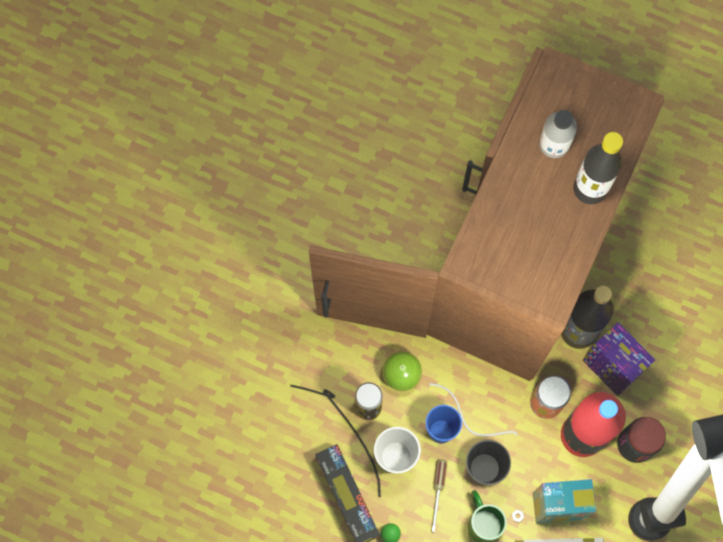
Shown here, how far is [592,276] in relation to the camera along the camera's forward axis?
9.453ft

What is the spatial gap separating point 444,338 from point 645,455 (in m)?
0.45

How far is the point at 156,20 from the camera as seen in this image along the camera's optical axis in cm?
303.2

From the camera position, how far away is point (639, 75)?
2997 mm

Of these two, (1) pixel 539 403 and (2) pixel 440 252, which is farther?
(2) pixel 440 252

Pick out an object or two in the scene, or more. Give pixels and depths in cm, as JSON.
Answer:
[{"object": "jar", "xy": [641, 440], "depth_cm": 266.7}, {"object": "cup", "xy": [488, 462], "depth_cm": 277.8}]

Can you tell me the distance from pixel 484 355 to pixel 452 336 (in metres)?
0.08

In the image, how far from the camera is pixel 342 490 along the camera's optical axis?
2728 mm

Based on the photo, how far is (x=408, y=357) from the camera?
2771mm

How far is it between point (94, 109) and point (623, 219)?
1.13 meters

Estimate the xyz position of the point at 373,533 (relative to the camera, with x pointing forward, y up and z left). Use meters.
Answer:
(2.706, -0.502, -0.024)

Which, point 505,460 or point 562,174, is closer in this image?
point 562,174

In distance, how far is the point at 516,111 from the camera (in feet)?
8.14

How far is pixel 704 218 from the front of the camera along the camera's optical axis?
291.3 cm

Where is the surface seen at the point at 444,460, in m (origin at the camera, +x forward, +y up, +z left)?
(2.766, -0.371, -0.162)

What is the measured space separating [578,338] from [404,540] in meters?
0.52

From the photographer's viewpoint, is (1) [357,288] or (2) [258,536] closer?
(1) [357,288]

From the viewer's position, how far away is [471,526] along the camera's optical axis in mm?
2652
